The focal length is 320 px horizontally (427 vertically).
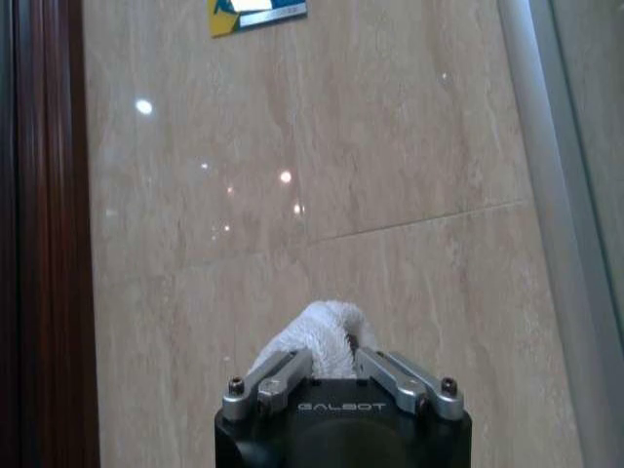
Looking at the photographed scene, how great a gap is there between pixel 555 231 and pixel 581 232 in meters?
0.021

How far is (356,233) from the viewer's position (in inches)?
13.42

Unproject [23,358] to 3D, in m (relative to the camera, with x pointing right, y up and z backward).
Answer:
(-0.411, -0.129, -0.441)

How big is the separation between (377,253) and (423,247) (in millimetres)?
48

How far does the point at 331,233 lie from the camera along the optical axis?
34.2 cm

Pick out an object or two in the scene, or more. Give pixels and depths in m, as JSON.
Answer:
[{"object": "tile wall", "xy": [292, 195], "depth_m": 0.348}]

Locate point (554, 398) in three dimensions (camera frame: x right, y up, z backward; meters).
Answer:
(0.236, -0.120, -0.311)

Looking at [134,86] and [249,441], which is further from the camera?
[134,86]

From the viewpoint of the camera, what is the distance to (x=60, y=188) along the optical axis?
0.344m

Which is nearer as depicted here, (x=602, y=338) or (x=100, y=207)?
(x=602, y=338)

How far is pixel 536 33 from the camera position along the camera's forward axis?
0.337 meters

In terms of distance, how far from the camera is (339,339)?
6.57 inches

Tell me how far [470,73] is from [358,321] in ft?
0.926

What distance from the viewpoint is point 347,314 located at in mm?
185

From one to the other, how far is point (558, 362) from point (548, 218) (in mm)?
109

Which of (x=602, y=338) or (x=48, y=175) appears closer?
(x=602, y=338)

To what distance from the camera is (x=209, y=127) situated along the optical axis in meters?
0.362

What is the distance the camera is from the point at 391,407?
12.4 centimetres
